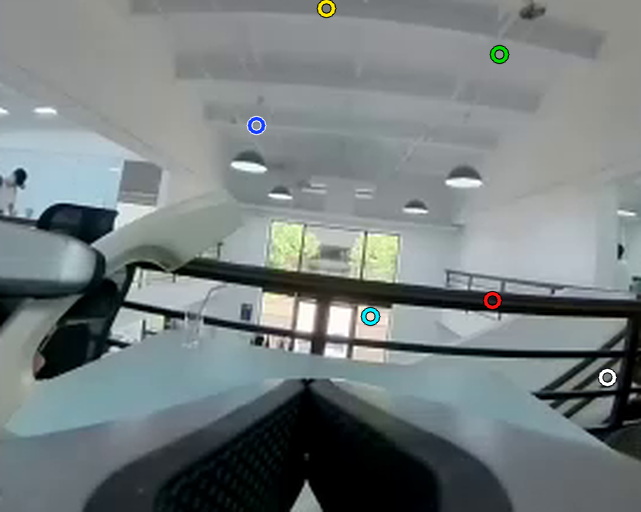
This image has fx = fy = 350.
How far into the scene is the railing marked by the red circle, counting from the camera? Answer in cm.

132cm

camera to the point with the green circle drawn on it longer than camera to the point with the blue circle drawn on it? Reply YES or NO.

NO

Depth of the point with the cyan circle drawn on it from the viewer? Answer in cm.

800cm

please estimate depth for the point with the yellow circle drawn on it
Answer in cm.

332cm

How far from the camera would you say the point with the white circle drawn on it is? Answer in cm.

271cm

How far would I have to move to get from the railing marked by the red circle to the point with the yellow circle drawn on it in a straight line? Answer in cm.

358cm

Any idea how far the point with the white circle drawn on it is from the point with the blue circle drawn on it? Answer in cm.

615cm

